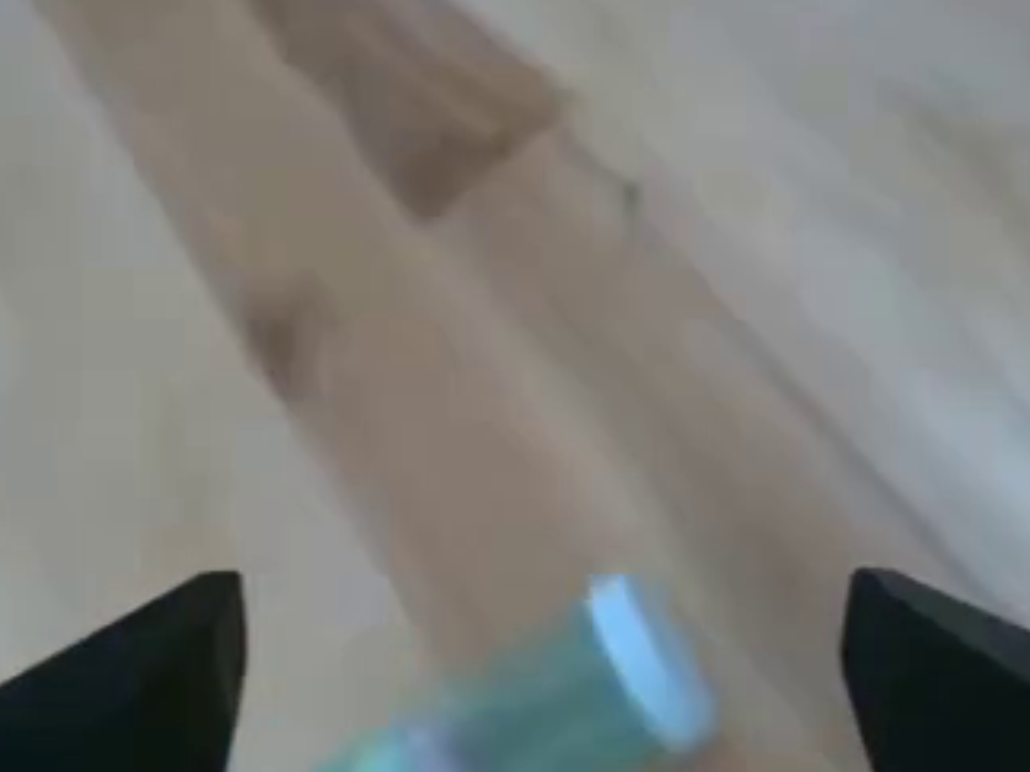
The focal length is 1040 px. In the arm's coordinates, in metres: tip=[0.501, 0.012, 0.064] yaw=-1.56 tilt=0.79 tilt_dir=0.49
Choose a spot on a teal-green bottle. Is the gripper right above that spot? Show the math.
Teal-green bottle: pixel (505, 738)
Spot straight below the gripper: (654, 658)
Error right in the picture ≈ -0.026 m
Error up in the picture ≈ -0.011 m
Picture right, in the arm's axes = (cos(yaw), sin(yaw)) = (cos(-1.56), sin(-1.56)) = (0.011, -1.000)
Picture up, in the arm's axes = (-sin(yaw), cos(yaw)) = (1.000, 0.011)
Move = error right × picture right + error up × picture up = -0.026 × (0.011, -1.000) + (-0.011) × (1.000, 0.011) = (-0.011, 0.026) m
New position = tip + move = (0.501, 0.012) + (-0.011, 0.026) = (0.490, 0.038) m
Length of the move = √((-0.011)² + 0.026²) = 0.028 m
Lined up (within 0.02 m)? 0.028 ≥ 0.02, so no
